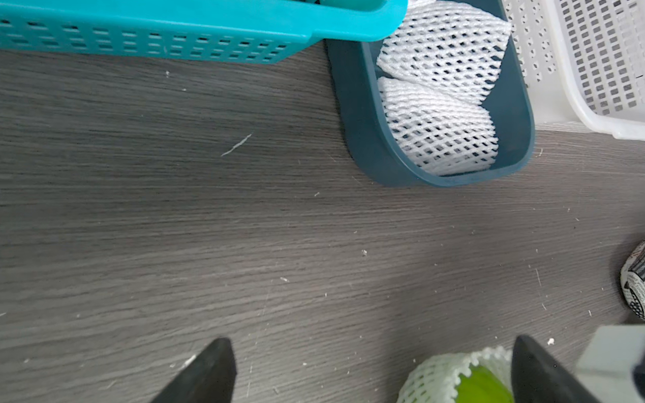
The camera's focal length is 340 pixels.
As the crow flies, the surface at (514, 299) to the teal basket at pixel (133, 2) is 34 cm.
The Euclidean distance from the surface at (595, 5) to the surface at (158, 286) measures 57 cm.
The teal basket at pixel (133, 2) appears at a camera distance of 11 cm.
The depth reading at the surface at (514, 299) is 31 cm.
